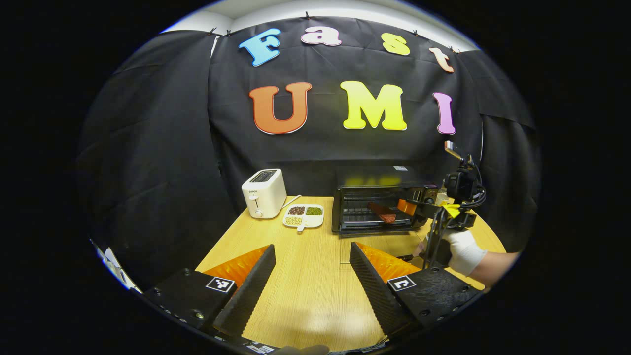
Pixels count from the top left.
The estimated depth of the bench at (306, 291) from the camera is 29 cm.
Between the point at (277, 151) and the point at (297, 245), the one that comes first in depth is the point at (297, 245).
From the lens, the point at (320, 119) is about 69 cm away.
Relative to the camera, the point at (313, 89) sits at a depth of 64 cm.
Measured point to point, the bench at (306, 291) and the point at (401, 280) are 33 cm apart.
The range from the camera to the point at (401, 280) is 6 cm.
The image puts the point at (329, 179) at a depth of 77 cm.
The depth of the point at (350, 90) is 63 cm.
